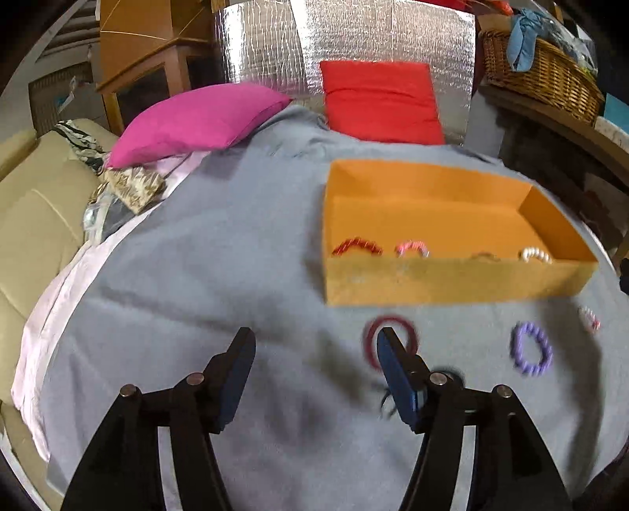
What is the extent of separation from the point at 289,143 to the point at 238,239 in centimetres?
30.1

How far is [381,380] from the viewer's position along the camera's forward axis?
6.58 inches

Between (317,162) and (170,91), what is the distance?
647mm

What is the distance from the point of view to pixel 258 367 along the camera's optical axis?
0.181 metres

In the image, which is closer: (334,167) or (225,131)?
(334,167)

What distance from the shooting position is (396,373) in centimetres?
8.7

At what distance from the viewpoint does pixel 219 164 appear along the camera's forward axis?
0.456 metres

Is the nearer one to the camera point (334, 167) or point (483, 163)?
point (334, 167)

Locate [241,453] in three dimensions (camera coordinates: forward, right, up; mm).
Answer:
(131, -52, -132)

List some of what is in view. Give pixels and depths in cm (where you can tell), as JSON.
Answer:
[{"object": "whole orange box", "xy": [451, 275], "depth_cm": 17.7}, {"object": "grey blanket", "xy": [196, 275], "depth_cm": 25.8}, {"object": "white pearl bracelet", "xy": [536, 256]}, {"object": "purple bracelet", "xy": [531, 347]}, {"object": "dark red ring bracelet", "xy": [388, 322]}]

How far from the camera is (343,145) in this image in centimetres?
50.9

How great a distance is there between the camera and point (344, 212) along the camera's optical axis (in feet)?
1.054

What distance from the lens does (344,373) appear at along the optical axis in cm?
17.5

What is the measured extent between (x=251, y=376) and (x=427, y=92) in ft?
3.087

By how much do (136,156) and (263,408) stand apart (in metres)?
0.565

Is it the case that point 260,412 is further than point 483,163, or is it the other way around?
point 483,163

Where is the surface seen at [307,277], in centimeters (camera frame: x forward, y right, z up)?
(24.7, -0.7, -0.8)

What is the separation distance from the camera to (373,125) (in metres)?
0.632
